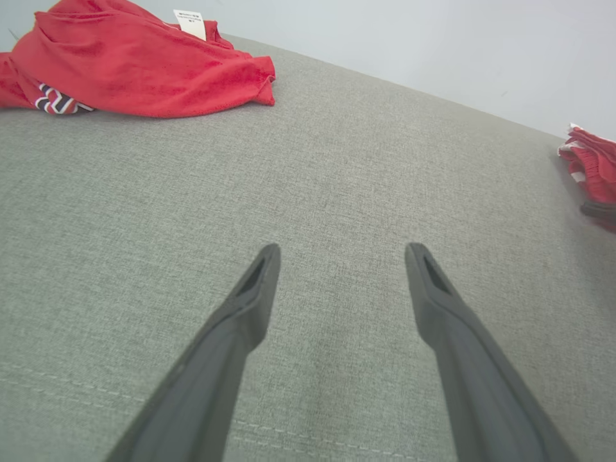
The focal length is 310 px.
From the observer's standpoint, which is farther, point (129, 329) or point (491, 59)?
point (491, 59)

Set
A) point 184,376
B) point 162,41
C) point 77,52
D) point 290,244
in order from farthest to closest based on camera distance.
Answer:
point 162,41, point 77,52, point 290,244, point 184,376

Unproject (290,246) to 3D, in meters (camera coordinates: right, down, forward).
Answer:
(-0.011, 0.010, 0.204)

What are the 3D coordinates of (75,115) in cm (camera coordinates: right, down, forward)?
(-18.1, -9.0, 25.6)

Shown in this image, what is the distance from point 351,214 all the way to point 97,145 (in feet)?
0.621

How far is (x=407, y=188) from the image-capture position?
249 mm

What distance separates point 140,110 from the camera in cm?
25.3

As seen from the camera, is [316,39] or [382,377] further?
[316,39]

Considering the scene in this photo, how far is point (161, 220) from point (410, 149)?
219mm

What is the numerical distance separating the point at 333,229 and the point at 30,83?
0.251 metres

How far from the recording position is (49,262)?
180mm

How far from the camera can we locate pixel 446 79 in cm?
59.0

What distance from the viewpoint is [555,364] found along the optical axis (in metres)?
0.175

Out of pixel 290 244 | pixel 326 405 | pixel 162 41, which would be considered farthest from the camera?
pixel 162 41

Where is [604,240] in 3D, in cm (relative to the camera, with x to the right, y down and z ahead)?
(26.6, 0.8, 24.8)

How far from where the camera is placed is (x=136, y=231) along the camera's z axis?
19.8cm

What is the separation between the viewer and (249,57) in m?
0.346

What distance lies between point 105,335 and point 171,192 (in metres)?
0.098

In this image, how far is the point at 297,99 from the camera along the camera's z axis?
12.76 inches

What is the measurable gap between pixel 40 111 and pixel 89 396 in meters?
0.229

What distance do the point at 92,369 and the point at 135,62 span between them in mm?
228

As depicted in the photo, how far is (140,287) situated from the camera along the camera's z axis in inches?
7.01

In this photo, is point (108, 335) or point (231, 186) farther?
point (231, 186)
